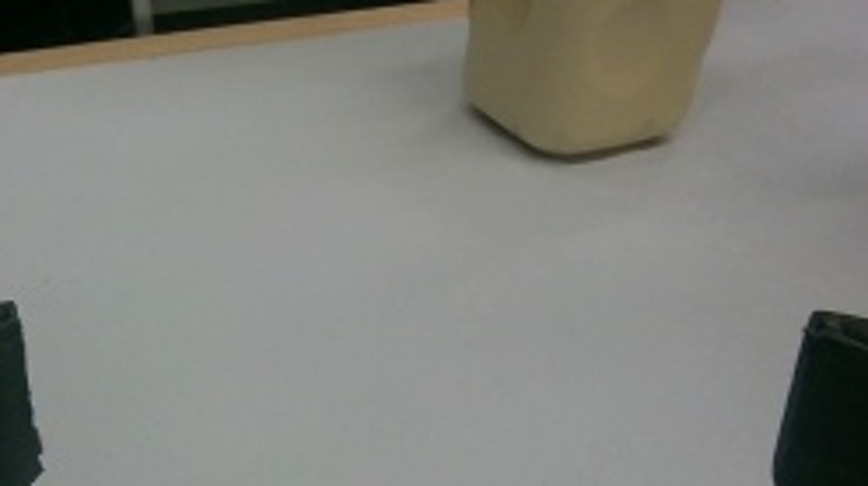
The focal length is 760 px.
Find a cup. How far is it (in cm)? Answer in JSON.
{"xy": [603, 8], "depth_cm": 28.0}
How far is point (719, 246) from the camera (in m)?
0.274
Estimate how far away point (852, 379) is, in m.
0.077
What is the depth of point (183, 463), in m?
0.194
